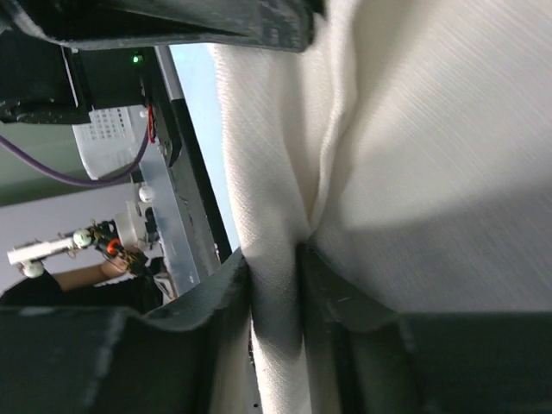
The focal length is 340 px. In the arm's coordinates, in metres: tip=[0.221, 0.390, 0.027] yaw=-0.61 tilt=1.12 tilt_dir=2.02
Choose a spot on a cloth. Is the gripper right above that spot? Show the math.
Cloth: at (392, 144)
Going straight down, the gripper lands at: (312, 231)
Offset right in the picture ≈ 0.041 m
Offset up in the picture ≈ 0.050 m
Picture right, in the arm's axes = (cos(yaw), sin(yaw)) = (cos(-0.61), sin(-0.61)) = (0.820, -0.573)
Picture up, in the arm's axes = (-sin(yaw), cos(yaw)) = (0.573, 0.820)
Move = offset right × picture right + offset up × picture up = 0.041 × (0.820, -0.573) + 0.050 × (0.573, 0.820) = (0.062, 0.018) m
Target = tip + move = (0.221, 0.390) + (0.062, 0.018) = (0.283, 0.408) m
Distance to move = √(0.062² + 0.018²) = 0.065 m
Lined up (within 0.02 m)? 0.065 ≥ 0.02, so no
